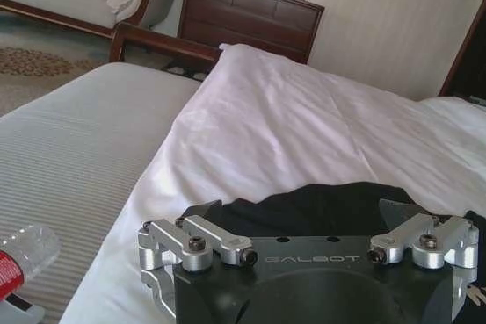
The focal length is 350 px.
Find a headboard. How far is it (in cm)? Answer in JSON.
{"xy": [227, 9], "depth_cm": 290.5}
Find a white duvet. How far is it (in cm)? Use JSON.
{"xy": [270, 126], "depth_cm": 78.8}
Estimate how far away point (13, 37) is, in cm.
262.7
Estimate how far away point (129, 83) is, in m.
1.253
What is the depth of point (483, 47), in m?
3.478
